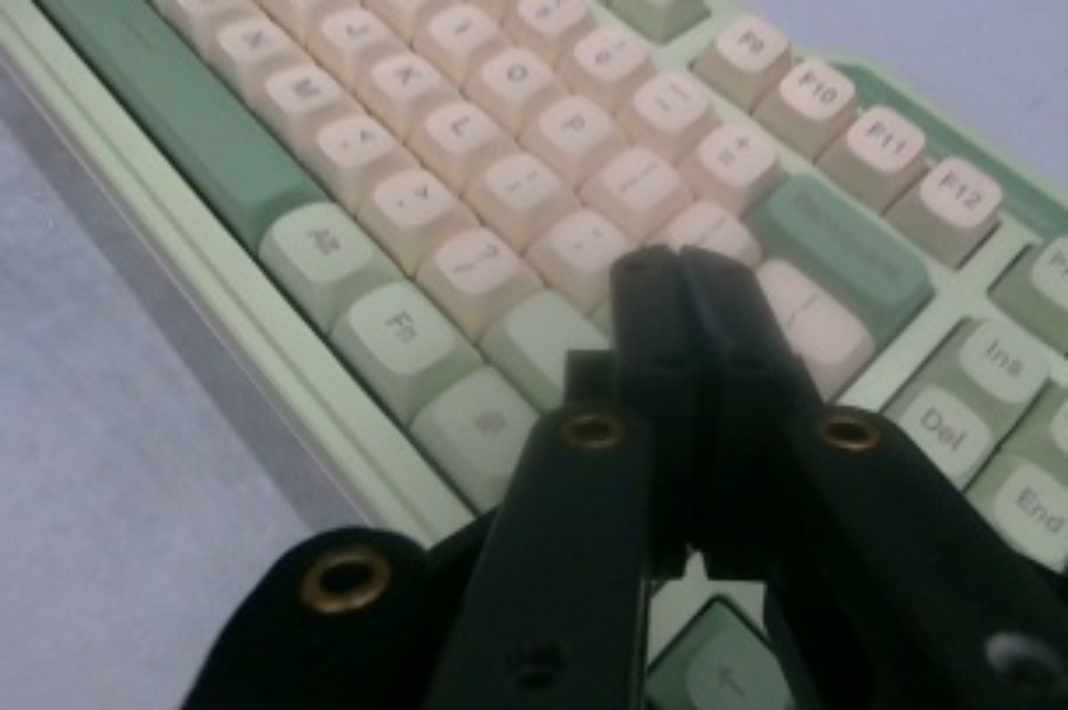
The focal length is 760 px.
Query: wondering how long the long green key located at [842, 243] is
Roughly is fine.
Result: 4 centimeters
